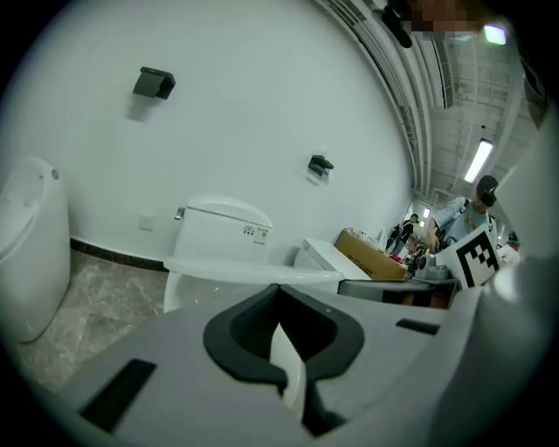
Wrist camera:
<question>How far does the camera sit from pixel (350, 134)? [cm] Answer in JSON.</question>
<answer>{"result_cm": 100.8}</answer>
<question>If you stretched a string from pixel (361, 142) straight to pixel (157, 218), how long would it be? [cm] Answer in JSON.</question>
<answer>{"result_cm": 180.8}</answer>
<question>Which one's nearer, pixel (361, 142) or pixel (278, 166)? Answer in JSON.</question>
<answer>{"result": "pixel (278, 166)"}</answer>
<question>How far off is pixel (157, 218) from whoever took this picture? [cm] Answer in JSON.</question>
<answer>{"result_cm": 59.3}</answer>
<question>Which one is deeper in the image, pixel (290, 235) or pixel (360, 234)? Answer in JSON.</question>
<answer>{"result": "pixel (360, 234)"}</answer>
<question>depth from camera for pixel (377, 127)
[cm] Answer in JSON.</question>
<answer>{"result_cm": 116.1}</answer>
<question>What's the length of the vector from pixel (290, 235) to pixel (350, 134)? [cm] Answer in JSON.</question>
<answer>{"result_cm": 110.2}</answer>
